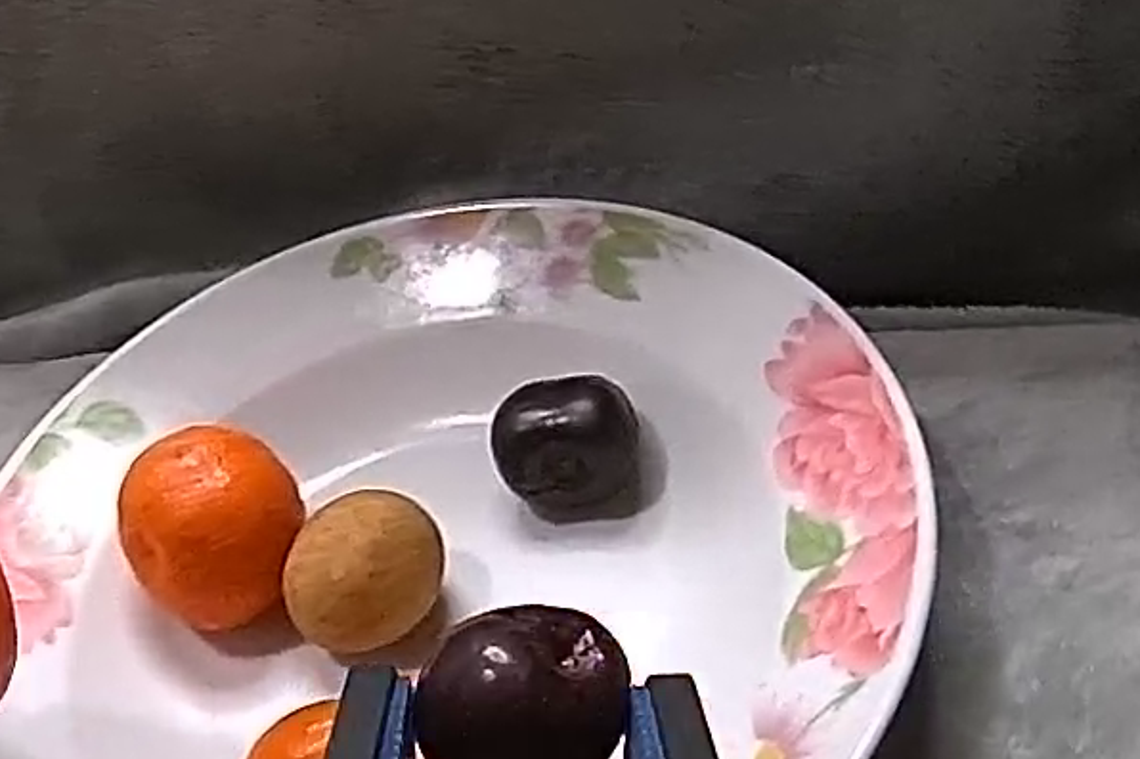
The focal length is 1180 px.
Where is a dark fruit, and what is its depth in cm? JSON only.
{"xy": [523, 689], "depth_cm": 11.3}
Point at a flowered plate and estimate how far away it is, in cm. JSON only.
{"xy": [767, 568], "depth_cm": 18.7}
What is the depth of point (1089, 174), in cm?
21.4
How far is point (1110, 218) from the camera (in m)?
0.22
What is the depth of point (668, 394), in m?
0.22
